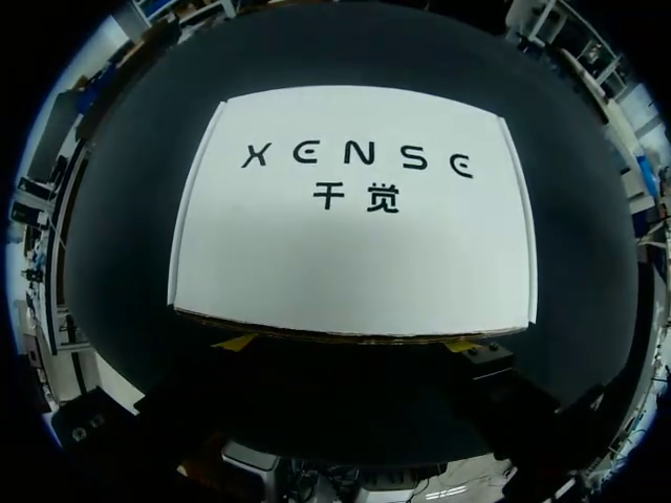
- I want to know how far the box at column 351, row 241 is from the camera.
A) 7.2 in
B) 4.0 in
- B) 4.0 in
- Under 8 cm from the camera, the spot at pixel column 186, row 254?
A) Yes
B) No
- B) No
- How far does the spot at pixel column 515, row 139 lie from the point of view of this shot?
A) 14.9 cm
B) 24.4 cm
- A) 14.9 cm
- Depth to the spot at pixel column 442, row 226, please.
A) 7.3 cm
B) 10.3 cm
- B) 10.3 cm
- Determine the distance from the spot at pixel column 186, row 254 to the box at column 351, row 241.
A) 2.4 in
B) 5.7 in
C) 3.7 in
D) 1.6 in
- C) 3.7 in
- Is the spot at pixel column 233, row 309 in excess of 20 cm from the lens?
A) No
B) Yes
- A) No
